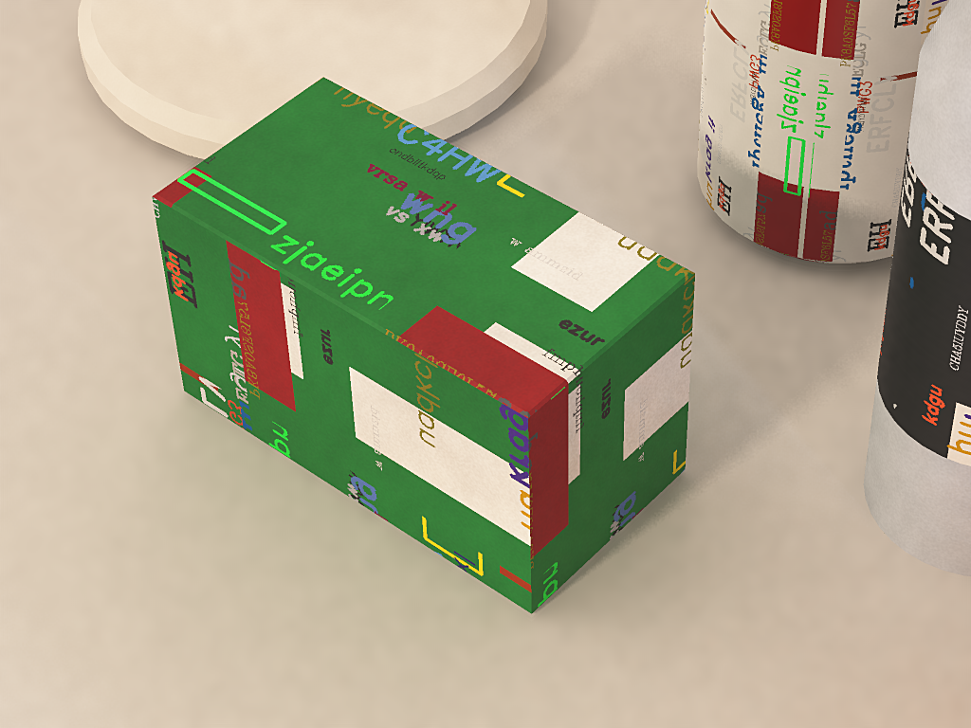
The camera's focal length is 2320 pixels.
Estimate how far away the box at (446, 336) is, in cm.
60.6
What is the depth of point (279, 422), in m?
0.619
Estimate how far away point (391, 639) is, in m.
0.582
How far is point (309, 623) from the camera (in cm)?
58.7
